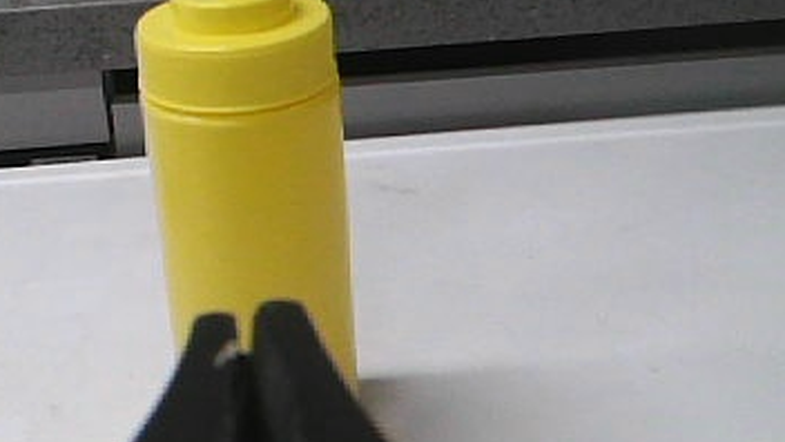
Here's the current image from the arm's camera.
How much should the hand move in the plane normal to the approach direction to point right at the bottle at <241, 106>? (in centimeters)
0.6 left, 4.4 down
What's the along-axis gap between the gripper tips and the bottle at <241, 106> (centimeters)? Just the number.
19.5
